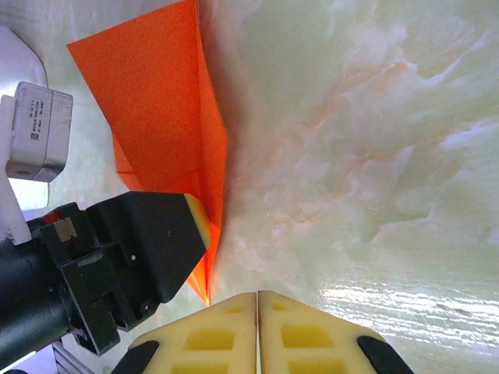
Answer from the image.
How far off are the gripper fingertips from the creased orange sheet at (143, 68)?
15.4 centimetres

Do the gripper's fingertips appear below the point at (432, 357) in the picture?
no

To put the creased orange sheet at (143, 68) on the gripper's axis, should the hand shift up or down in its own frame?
up

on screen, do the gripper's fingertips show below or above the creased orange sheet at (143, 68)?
below

